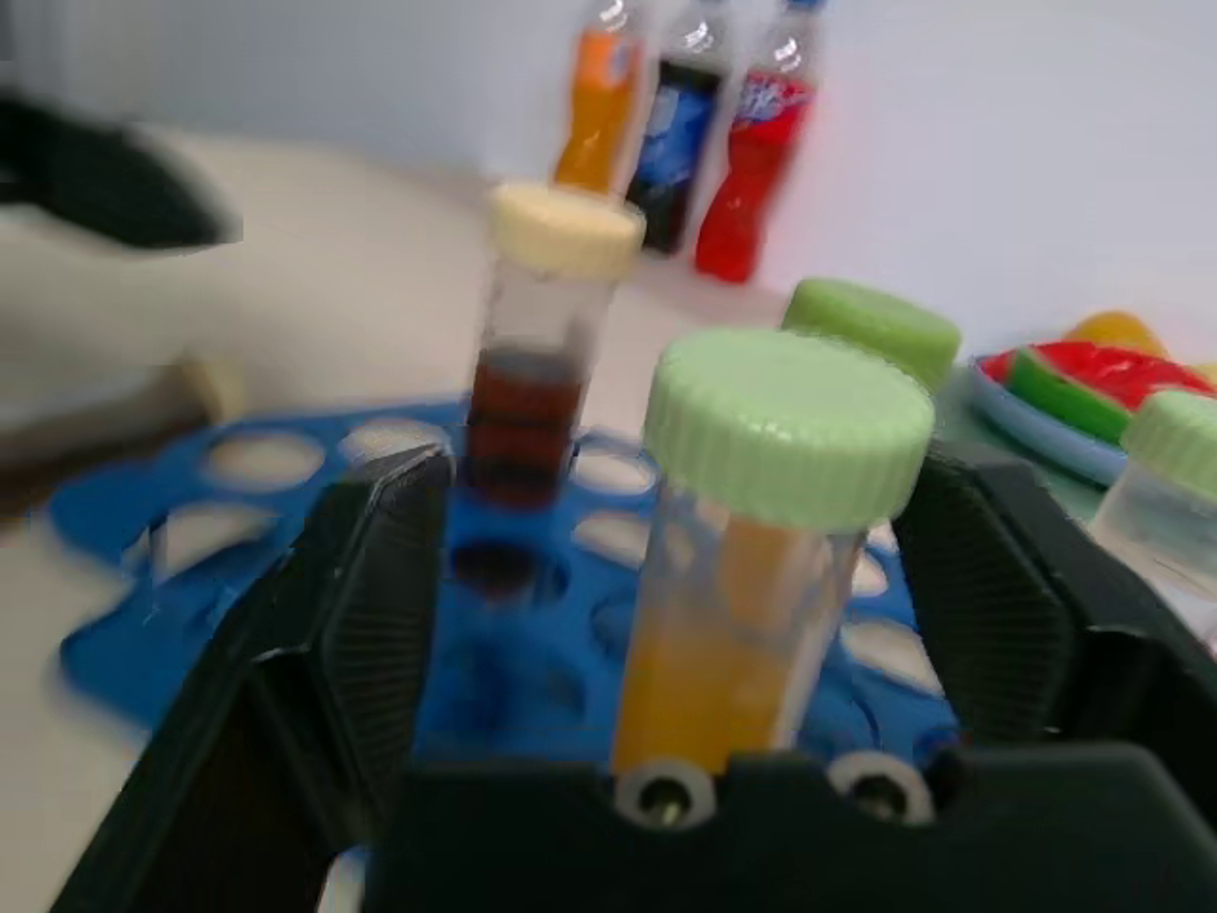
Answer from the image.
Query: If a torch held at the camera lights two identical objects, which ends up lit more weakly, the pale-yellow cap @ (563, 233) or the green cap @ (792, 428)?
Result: The pale-yellow cap.
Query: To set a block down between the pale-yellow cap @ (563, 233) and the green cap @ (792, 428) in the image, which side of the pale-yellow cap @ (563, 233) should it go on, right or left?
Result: Right.
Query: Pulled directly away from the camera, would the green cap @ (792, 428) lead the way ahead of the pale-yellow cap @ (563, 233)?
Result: No.
